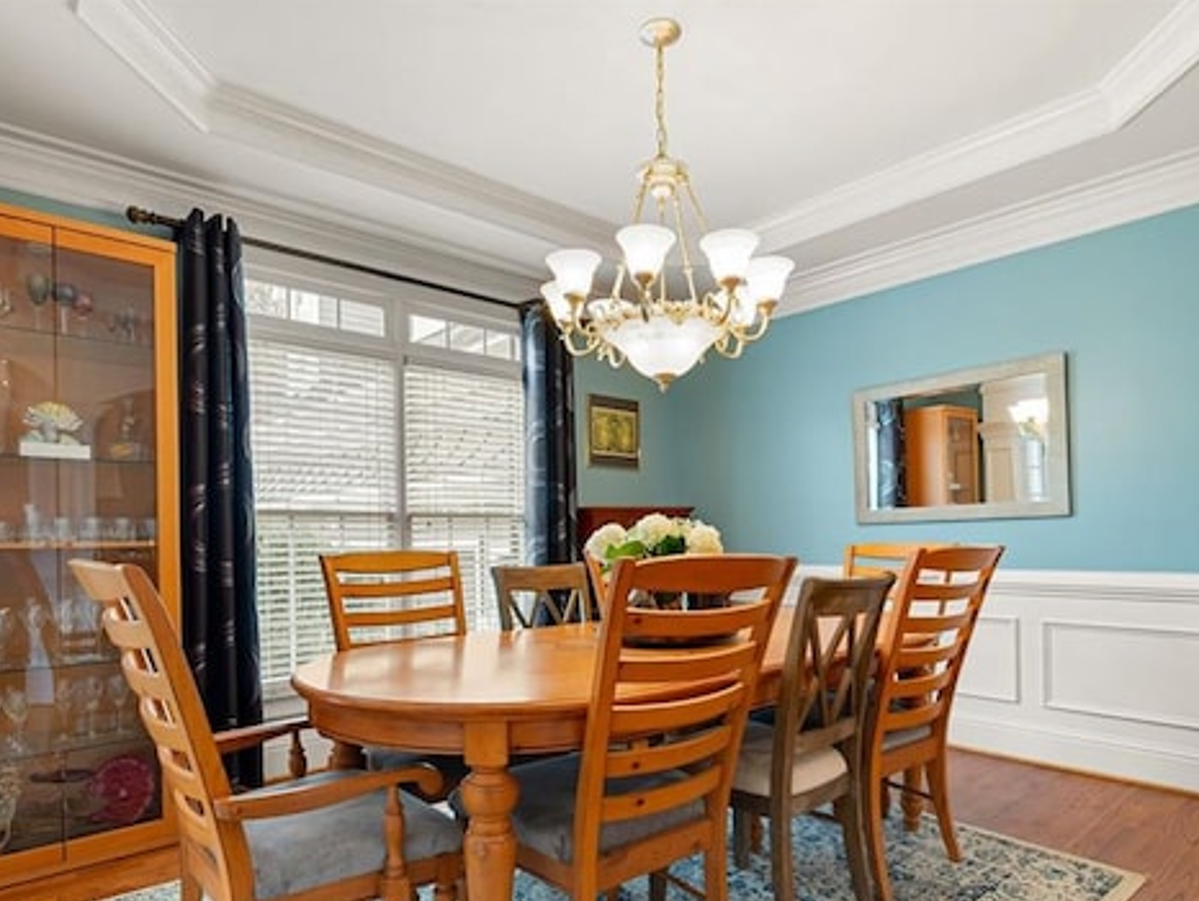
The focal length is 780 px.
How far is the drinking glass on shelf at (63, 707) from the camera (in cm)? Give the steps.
Endpoints: (68, 677), (64, 746)
Real size: about 24.6 cm
Size in pixels = sqrt((68 - 64)^2 + (746 - 677)^2) = 69 px
Depth = focal length * real size / size in pixels = 780 * 24.6 / 69 = 278.1 cm
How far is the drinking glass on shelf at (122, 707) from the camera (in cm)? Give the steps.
Endpoints: (116, 673), (128, 734)
Real size: about 22.9 cm
Size in pixels = sqrt((128 - 116)^2 + (734 - 673)^2) = 62 px
Depth = focal length * real size / size in pixels = 780 * 22.9 / 62 = 288.1 cm
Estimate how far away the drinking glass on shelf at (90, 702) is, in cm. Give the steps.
Endpoints: (87, 676), (90, 737)
Real size: about 21.9 cm
Size in pixels = sqrt((90 - 87)^2 + (737 - 676)^2) = 61 px
Depth = focal length * real size / size in pixels = 780 * 21.9 / 61 = 280.0 cm
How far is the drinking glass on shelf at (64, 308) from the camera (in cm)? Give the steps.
Endpoints: (67, 282), (61, 334)
Real size: about 18.6 cm
Size in pixels = sqrt((67 - 61)^2 + (334 - 282)^2) = 52 px
Depth = focal length * real size / size in pixels = 780 * 18.6 / 52 = 279.0 cm
